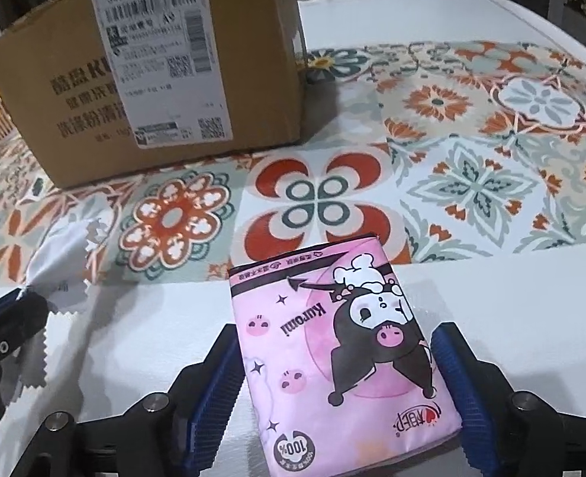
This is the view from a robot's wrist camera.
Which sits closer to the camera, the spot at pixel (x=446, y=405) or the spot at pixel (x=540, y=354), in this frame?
the spot at pixel (x=446, y=405)
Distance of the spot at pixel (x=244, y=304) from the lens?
10.8 cm.
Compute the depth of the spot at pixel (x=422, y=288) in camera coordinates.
The camera is 15.4 cm from the spot at pixel (x=422, y=288).
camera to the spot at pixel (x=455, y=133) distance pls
Estimated at 22.1 cm.
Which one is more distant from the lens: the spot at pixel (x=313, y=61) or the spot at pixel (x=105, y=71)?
The spot at pixel (x=313, y=61), it's more distant.
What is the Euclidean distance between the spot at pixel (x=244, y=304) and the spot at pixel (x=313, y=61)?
Roughly 30.7 cm.
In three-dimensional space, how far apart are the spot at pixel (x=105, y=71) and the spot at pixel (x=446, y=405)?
About 24.9 cm, straight-line.
